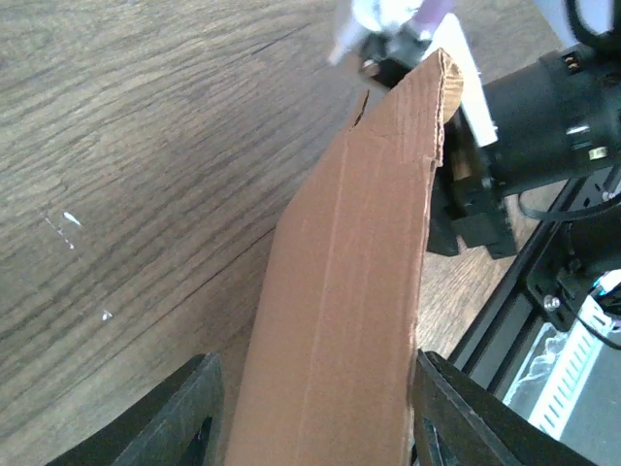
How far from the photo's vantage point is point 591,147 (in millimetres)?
157

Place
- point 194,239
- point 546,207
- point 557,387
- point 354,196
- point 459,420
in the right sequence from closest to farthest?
point 459,420 → point 354,196 → point 194,239 → point 557,387 → point 546,207

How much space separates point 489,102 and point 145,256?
0.22m

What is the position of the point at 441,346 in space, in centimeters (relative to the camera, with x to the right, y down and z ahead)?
(10.7, 9.2, 31.9)

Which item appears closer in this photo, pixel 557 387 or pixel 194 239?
pixel 194 239

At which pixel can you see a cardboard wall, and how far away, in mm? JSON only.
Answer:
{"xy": [349, 291], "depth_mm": 115}

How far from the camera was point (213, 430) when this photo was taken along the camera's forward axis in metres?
0.08

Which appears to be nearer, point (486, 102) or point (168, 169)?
point (486, 102)

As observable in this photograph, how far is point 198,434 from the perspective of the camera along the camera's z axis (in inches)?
3.06

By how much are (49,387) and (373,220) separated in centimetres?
21.0

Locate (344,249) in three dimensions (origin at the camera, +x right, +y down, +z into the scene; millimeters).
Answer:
(10, 4, 126)

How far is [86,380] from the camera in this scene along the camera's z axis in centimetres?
21.7

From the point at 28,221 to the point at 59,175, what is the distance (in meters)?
0.03

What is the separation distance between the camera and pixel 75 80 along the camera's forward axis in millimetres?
254

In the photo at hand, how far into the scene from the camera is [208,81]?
293 mm

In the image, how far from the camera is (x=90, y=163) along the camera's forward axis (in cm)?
24.5

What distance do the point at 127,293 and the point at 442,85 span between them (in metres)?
0.21

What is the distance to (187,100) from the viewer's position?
282mm
